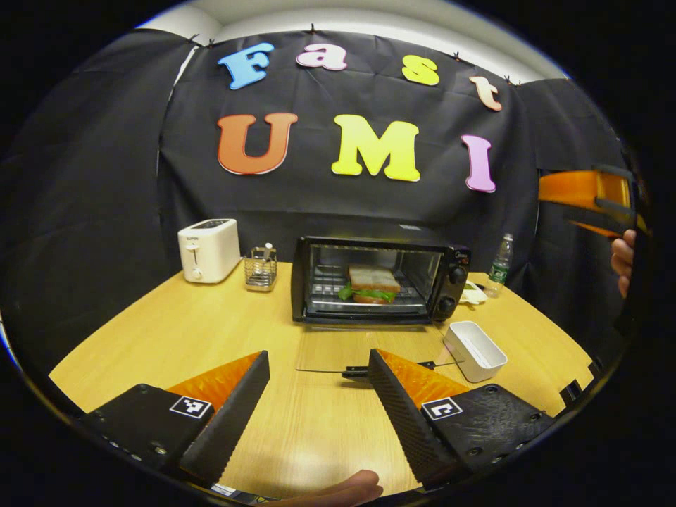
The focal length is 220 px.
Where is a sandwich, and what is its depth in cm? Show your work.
Pixel: (372, 286)
Opposite edges: (347, 282), (401, 287)
Size in the image = sqrt((401 - 347)**2 + (287 - 282)**2) = 54 px
Real size ~ 10.5 cm
Depth = focal length * real size / size in the image = 220 * 10.5 / 54 = 42.8 cm
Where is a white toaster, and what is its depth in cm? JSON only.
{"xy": [209, 238], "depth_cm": 48.6}
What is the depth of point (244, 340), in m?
0.347
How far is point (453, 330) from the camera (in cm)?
33.7
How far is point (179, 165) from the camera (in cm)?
65.9
